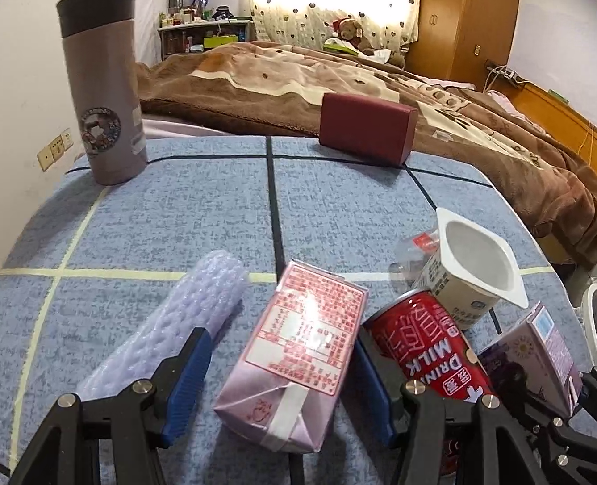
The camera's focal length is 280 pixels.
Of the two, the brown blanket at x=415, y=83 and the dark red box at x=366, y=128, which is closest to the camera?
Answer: Looks like the dark red box.
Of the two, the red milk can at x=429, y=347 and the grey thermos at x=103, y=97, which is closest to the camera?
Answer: Looks like the red milk can.
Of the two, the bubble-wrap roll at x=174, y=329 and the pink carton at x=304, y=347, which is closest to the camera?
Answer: Looks like the pink carton.
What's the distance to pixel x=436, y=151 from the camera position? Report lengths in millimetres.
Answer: About 492 mm.
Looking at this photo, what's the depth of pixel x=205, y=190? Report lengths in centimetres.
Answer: It's about 22.5 cm away.
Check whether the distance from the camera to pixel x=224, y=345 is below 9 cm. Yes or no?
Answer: no
